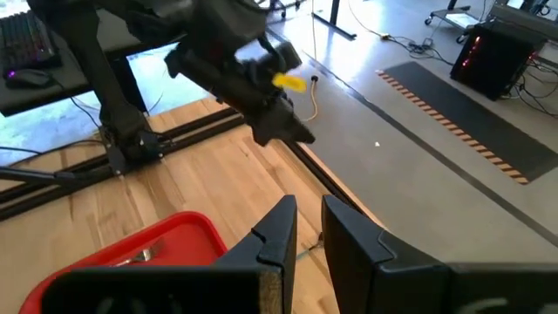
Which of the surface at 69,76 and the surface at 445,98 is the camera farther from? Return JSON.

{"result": "surface at 445,98"}

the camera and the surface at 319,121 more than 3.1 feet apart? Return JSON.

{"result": true}

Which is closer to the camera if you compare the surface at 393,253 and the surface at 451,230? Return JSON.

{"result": "surface at 393,253"}

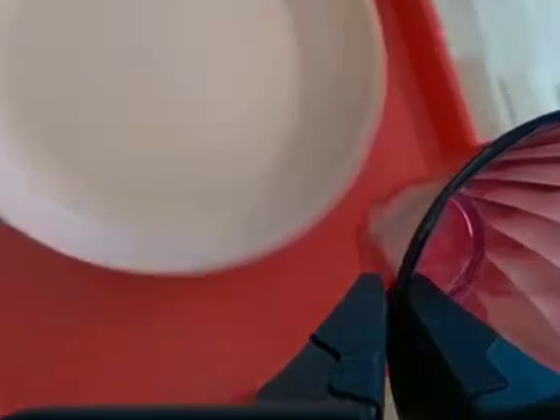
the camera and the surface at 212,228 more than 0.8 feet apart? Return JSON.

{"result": true}

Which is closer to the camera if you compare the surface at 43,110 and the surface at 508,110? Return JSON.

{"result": "surface at 43,110"}

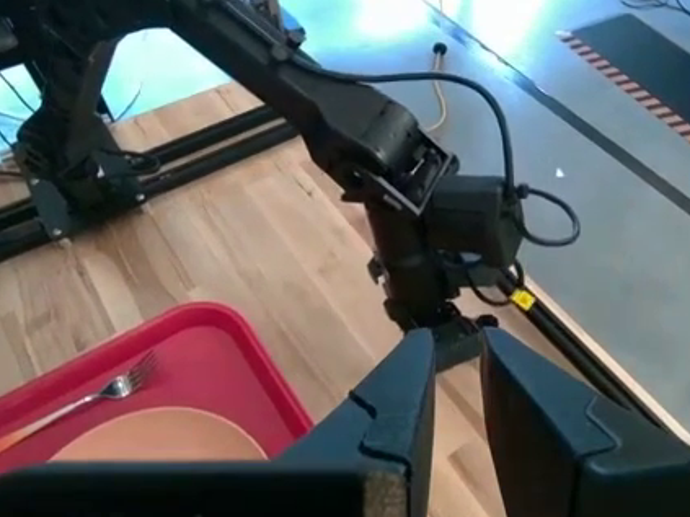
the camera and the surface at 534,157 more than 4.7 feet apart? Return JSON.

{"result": true}

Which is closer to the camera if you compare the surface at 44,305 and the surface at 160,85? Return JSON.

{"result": "surface at 44,305"}

